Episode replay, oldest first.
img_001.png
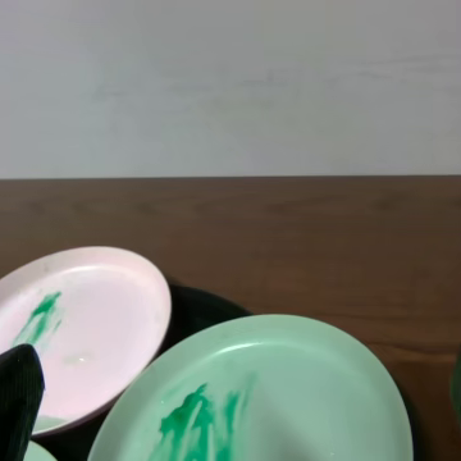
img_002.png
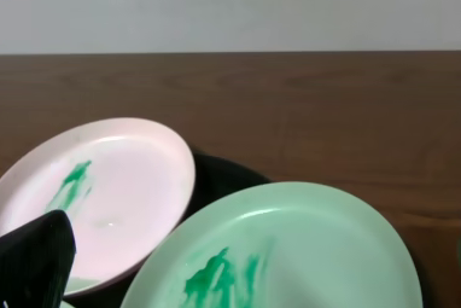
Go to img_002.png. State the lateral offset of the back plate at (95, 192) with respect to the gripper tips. Left: 14.9 cm
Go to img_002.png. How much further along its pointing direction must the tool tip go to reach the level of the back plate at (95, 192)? 21.3 cm
